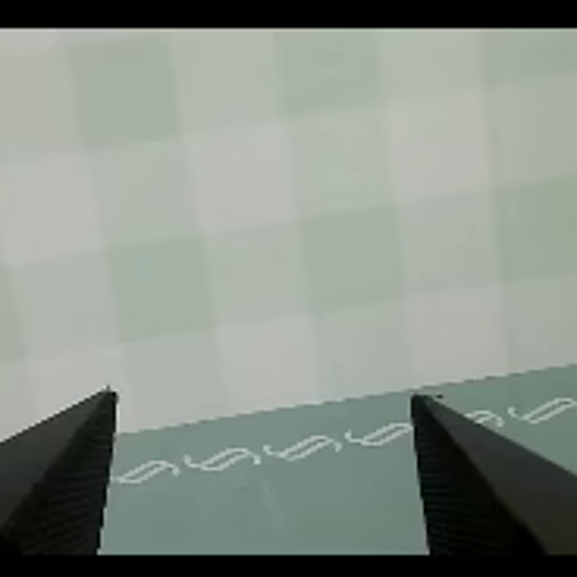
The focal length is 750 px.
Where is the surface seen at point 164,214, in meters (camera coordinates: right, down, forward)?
(-0.048, -0.029, 0.295)

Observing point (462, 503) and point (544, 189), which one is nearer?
point (462, 503)

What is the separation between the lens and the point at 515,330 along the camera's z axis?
30.9 centimetres

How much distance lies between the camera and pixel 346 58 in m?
0.286

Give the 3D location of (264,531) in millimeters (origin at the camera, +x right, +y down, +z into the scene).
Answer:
(-10, 105, 322)

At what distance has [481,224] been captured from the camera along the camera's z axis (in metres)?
0.300

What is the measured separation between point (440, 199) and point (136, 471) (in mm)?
168

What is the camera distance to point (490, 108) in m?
0.291

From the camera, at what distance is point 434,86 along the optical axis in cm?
28.9

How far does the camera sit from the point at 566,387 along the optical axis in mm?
314

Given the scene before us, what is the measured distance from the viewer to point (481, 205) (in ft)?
0.979

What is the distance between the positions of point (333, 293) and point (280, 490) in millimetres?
88

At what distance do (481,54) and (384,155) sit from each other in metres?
0.052

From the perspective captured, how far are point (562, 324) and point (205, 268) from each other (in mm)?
147

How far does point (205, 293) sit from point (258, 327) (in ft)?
0.084

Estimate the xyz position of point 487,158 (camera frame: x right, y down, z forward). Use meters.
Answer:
(0.077, -0.051, 0.295)

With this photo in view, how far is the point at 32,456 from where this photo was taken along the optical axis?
92mm

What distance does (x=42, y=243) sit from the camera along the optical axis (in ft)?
0.969

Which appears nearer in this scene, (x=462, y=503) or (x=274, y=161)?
(x=462, y=503)

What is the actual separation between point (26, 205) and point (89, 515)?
0.690ft
